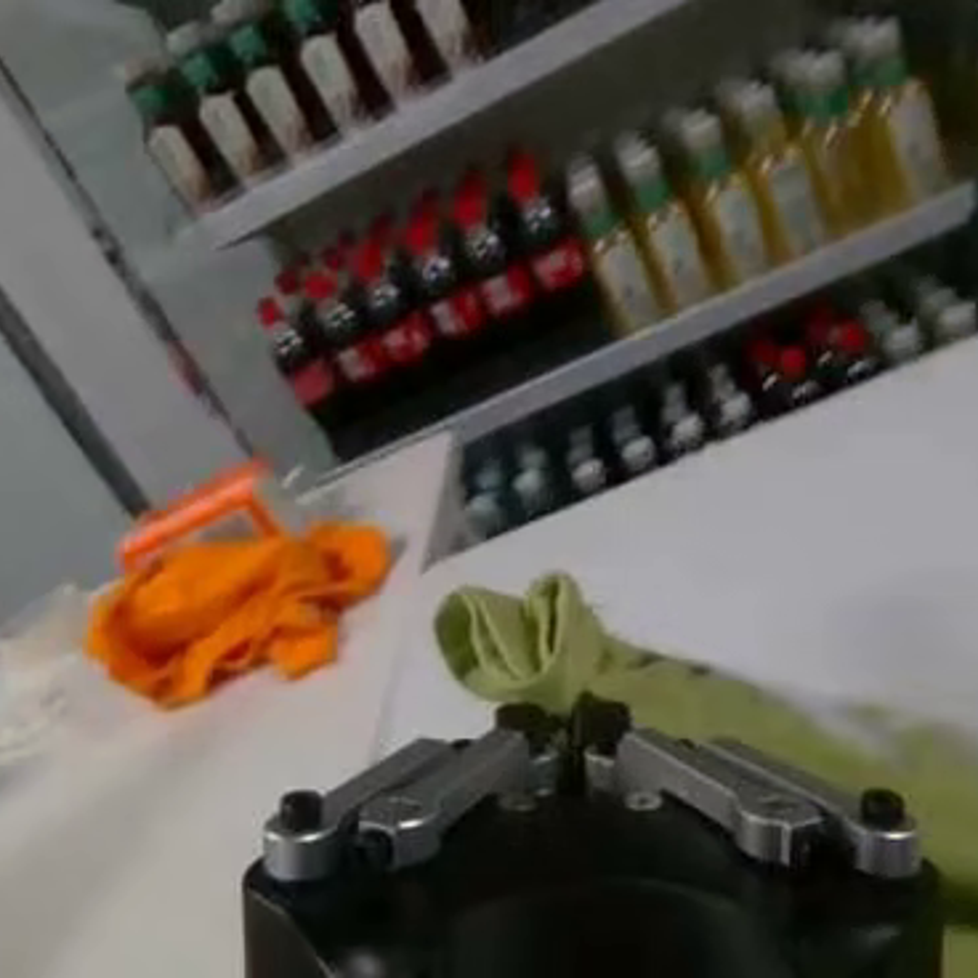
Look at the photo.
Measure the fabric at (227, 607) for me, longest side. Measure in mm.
Roughly 242 mm.
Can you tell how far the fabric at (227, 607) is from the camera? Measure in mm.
Estimated at 700 mm.
